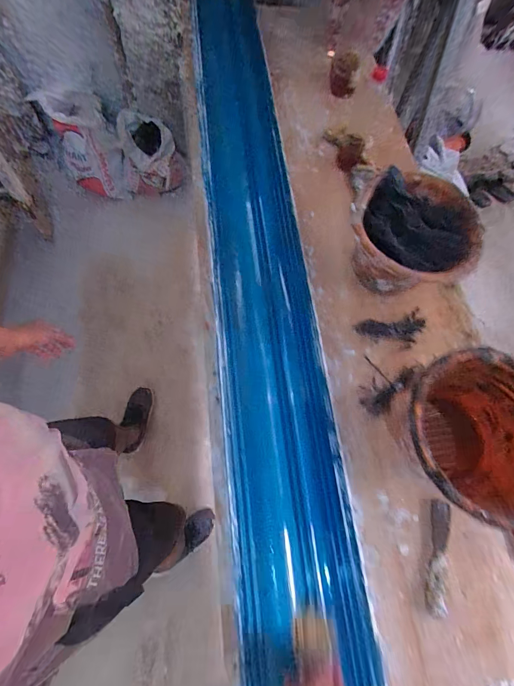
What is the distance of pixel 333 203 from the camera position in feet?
2.981

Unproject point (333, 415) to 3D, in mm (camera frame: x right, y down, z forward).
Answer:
(136, 130, 586)

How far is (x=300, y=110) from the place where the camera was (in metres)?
0.932

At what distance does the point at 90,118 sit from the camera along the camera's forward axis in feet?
5.109

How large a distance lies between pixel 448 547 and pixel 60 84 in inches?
84.23

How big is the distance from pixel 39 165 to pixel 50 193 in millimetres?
136

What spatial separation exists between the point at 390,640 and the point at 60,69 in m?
2.197

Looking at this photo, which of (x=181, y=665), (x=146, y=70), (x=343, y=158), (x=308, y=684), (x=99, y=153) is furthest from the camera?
(x=99, y=153)

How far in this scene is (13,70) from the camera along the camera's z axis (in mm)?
1403

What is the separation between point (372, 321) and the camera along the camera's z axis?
0.714 metres

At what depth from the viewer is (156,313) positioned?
169.8 centimetres

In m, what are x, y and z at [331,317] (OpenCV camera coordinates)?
(0.163, -0.056, 0.720)

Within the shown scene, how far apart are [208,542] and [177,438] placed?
0.423 meters

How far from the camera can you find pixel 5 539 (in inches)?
9.24

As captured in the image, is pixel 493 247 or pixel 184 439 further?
pixel 493 247

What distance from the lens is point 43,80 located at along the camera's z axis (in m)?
1.463

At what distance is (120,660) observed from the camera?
1.084 m

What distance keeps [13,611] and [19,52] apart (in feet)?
6.487

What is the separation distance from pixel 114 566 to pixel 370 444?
468mm

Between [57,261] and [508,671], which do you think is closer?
[508,671]

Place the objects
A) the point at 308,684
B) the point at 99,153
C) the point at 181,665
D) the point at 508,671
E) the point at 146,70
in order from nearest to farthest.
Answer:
the point at 308,684
the point at 508,671
the point at 181,665
the point at 146,70
the point at 99,153

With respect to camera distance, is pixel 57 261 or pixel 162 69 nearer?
pixel 162 69

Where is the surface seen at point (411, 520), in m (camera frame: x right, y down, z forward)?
(0.274, 0.316, 0.584)
